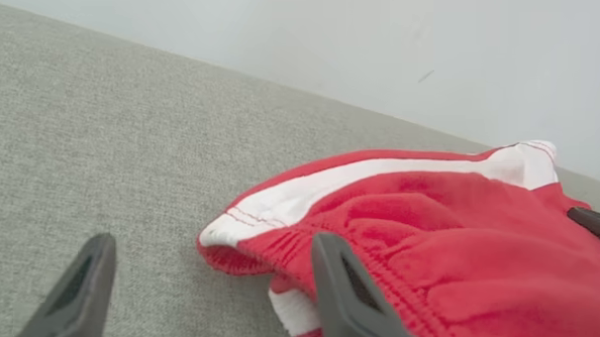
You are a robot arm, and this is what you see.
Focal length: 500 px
Input: What's the depth of pixel x=174, y=307 in this frame? Tell me briefly.
Output: 0.143 meters from the camera.
Input: Estimate how far pixel x=361, y=331 lies from pixel x=174, y=307 in the physical scene. Tell me briefly.
Output: Around 0.080 meters.
Input: how much further is pixel x=94, y=90 than pixel x=361, y=331 from the cam
Tell me briefly.
Output: About 0.146 meters.
Input: Guess how far pixel x=96, y=224 is from the lens. Tell me briefly.
Output: It's about 0.155 meters away.
Input: Work out how far pixel x=252, y=274 is from the camera's viewpoint. Tell me briefly.
Output: 0.167 meters, roughly.
Input: Compute the depth of pixel x=309, y=207 in camera coordinates. Tell me briefly.
Output: Maybe 0.166 meters.
Input: Does pixel x=26, y=217 sit beyond the 0.11 meters mark from the camera? (Y/N)
Output: Y
